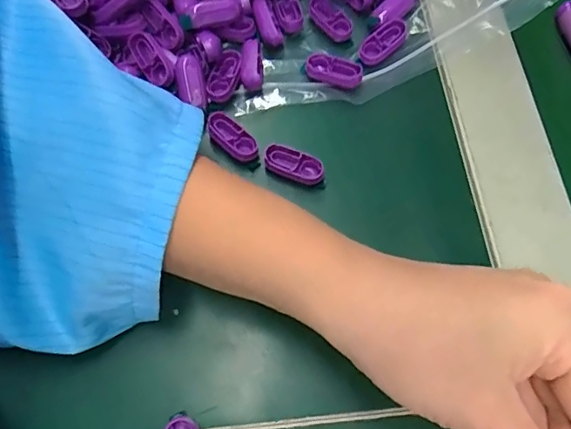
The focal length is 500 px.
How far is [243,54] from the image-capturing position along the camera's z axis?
28.9cm

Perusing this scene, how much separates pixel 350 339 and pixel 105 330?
113 mm

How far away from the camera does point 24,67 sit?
0.206 meters

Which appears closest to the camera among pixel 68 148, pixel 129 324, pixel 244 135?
pixel 68 148

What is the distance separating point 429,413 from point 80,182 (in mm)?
157

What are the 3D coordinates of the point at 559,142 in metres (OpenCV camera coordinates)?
(0.160, -0.042, 0.289)

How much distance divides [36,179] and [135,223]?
4.6cm

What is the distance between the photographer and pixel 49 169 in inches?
7.77

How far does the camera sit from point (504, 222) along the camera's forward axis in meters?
0.265

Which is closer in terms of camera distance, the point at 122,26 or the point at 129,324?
the point at 129,324

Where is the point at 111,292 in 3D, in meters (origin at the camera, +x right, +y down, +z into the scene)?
(-0.070, 0.032, 0.201)

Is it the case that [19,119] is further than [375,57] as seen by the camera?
No

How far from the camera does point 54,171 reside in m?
0.197

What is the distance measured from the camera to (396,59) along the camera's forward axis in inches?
11.60

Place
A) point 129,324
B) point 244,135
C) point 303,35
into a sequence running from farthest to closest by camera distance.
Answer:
1. point 303,35
2. point 244,135
3. point 129,324

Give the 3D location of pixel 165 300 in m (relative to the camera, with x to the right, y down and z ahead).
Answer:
(-0.059, 0.042, 0.244)

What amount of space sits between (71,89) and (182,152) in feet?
0.168

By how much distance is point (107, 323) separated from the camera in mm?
221

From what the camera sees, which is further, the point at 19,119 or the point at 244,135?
the point at 244,135

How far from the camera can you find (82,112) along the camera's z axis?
19.7 centimetres

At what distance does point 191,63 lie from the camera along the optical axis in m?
0.274

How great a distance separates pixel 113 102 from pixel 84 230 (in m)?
0.053

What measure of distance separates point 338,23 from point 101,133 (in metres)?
0.175
